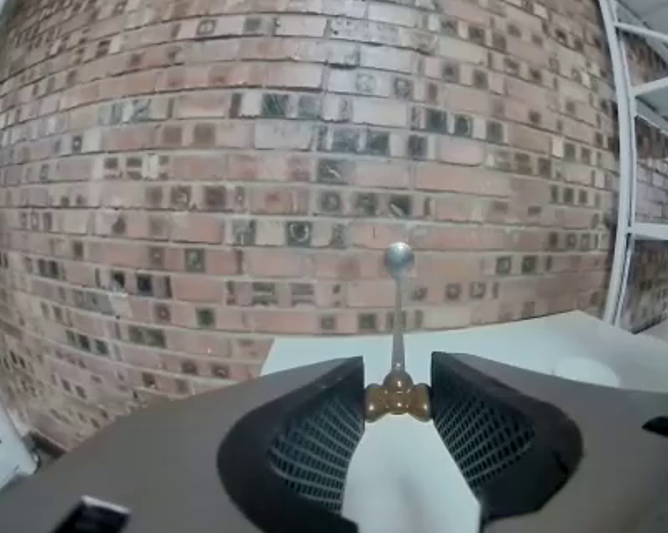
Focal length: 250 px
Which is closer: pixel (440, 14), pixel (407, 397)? Pixel (407, 397).
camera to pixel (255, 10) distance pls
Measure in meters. About 0.384 m.
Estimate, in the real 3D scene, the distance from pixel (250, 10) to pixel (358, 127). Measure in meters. About 0.369 m.
